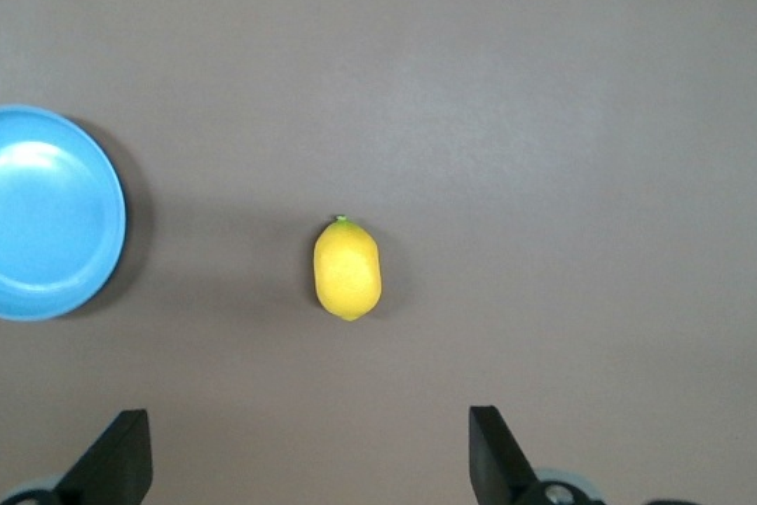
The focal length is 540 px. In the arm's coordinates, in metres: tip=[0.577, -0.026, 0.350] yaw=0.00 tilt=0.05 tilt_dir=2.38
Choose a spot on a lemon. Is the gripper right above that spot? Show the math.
Lemon: at (345, 260)
Going straight down, the gripper lands at: (344, 260)
Error right in the picture ≈ 0.001 m
Error up in the picture ≈ 0.000 m
Picture right, in the arm's axes = (cos(yaw), sin(yaw)) = (cos(0.00), sin(0.00)) = (1.000, 0.000)
Picture up, in the arm's axes = (-sin(yaw), cos(yaw)) = (0.000, 1.000)
Move = error right × picture right + error up × picture up = 0.001 × (1.000, 0.000) + 0.000 × (0.000, 1.000) = (0.001, 0.000) m
Goal = tip + move = (0.577, -0.026) + (0.001, 0.000) = (0.578, -0.026) m
Length of the move = √(0.001² + 0.000²) = 0.001 m
Lined up (within 0.02 m)? 0.001 < 0.02, so yes
